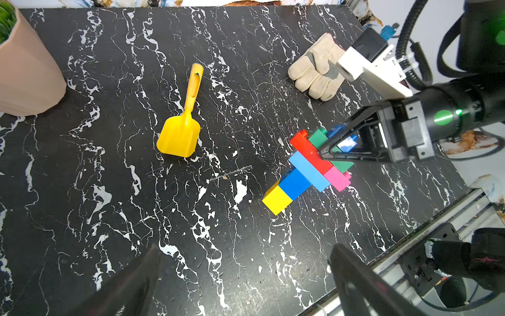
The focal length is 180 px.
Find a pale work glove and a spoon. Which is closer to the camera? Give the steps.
Pale work glove: pixel (314, 74), depth ≈ 48.3 cm
Spoon: pixel (180, 133), depth ≈ 33.2 cm
Depths: 33.2 < 48.3
Answer: spoon
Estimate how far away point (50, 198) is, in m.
0.272
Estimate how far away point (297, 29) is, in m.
0.549
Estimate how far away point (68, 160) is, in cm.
29.4
